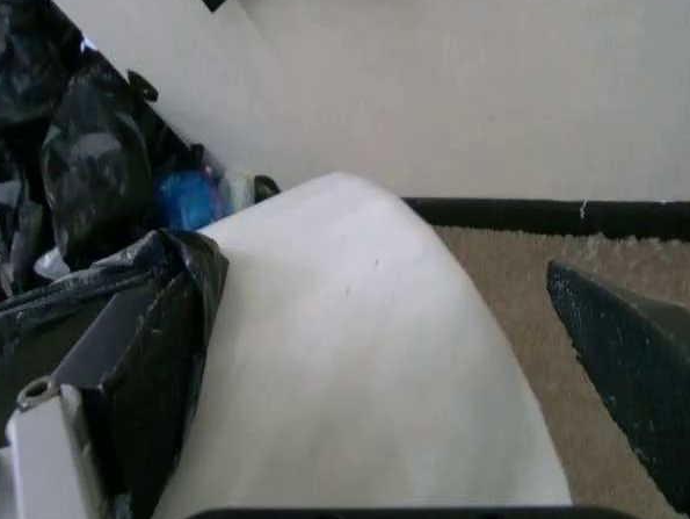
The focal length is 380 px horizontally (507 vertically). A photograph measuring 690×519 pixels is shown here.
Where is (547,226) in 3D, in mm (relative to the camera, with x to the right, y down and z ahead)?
(290, -35, 543)

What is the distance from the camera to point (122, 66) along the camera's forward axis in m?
0.728

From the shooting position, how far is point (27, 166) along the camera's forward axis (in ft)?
2.484

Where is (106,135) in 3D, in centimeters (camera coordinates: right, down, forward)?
(-47.7, -18.5, 72.7)

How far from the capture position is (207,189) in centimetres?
77.7

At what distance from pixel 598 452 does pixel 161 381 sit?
49.6 cm

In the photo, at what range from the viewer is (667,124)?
1.203 feet

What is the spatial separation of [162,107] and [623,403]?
0.873 m

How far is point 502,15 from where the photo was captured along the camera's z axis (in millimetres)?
355

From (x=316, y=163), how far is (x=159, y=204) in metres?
0.349

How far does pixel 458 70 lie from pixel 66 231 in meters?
0.678

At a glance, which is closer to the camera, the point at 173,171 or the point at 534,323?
the point at 534,323

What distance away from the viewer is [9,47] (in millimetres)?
775

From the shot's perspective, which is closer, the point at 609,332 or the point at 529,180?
the point at 609,332

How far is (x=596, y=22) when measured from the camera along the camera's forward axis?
0.325m

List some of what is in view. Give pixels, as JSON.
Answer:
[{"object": "smooth white bin", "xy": [351, 369]}]

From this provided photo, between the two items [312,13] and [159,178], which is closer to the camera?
[312,13]

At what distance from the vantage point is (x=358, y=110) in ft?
1.770
